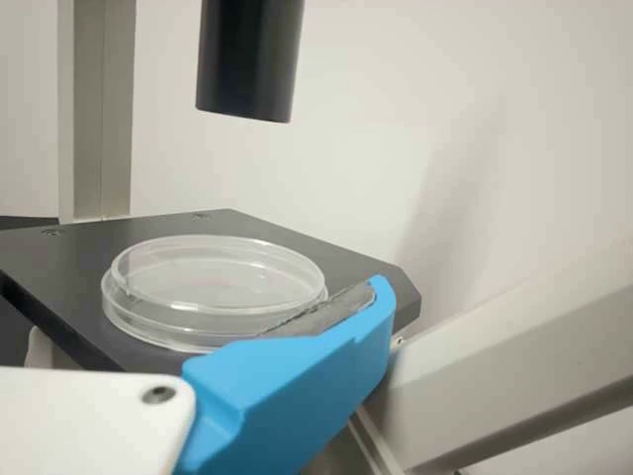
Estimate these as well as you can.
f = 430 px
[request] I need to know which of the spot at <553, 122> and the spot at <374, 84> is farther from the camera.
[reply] spot at <374, 84>
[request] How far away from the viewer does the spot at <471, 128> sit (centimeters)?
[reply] 33.4
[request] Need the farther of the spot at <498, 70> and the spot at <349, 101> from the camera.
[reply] spot at <349, 101>
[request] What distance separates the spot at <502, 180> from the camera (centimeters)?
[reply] 32.5
